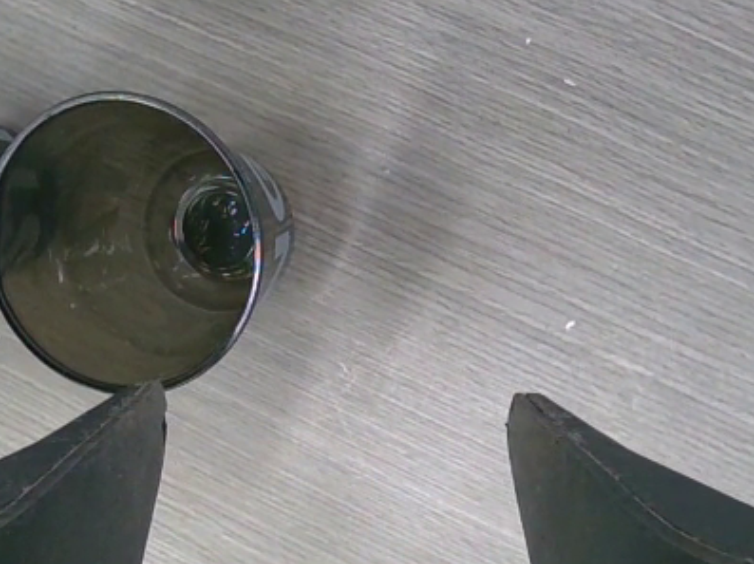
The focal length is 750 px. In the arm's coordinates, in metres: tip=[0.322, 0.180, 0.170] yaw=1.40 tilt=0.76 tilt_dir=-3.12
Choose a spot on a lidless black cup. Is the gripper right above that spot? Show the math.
Lidless black cup: at (139, 242)
Where the gripper would land: (410, 313)
Error right in the image ≈ -0.108 m
Error up in the image ≈ 0.028 m
Image right, in the arm's axes = (cos(yaw), sin(yaw)) = (cos(1.40), sin(1.40)) = (0.170, 0.985)
Image up, in the arm's axes = (-sin(yaw), cos(yaw)) = (-0.985, 0.170)
Move = error right · image right + error up · image up = -0.108 · (0.170, 0.985) + 0.028 · (-0.985, 0.170) = (-0.046, -0.102) m
New position = tip + move = (0.322, 0.180) + (-0.046, -0.102) = (0.276, 0.078) m
Length of the move = √((-0.046)² + (-0.102)²) = 0.112 m
Lined up (within 0.02 m)? 0.112 ≥ 0.02, so no
